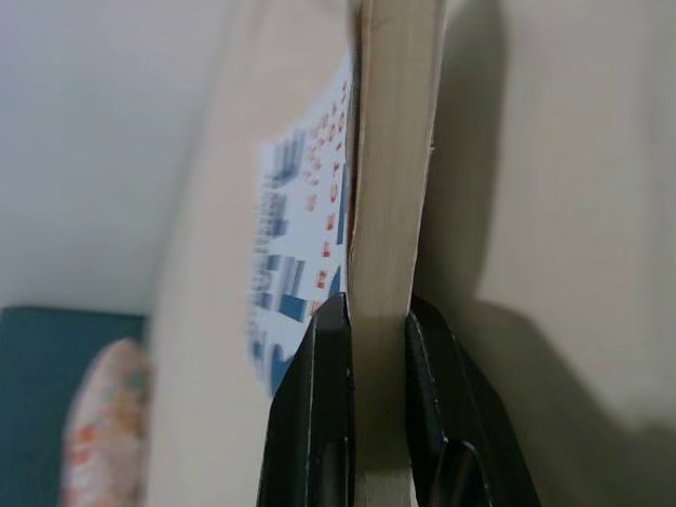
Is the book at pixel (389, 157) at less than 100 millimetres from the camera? yep
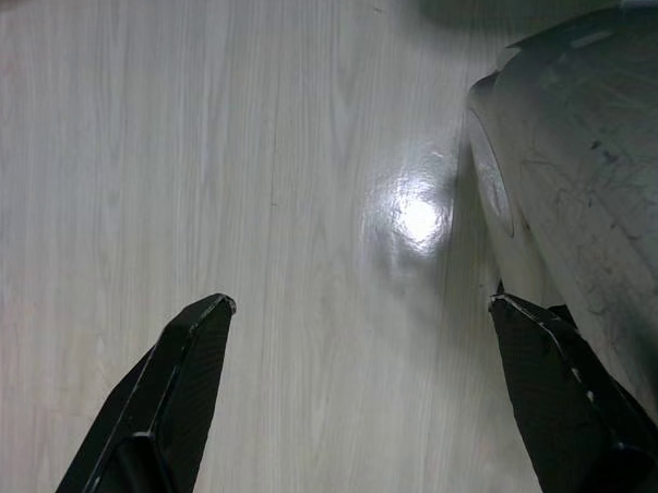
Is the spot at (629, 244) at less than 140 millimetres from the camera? yep
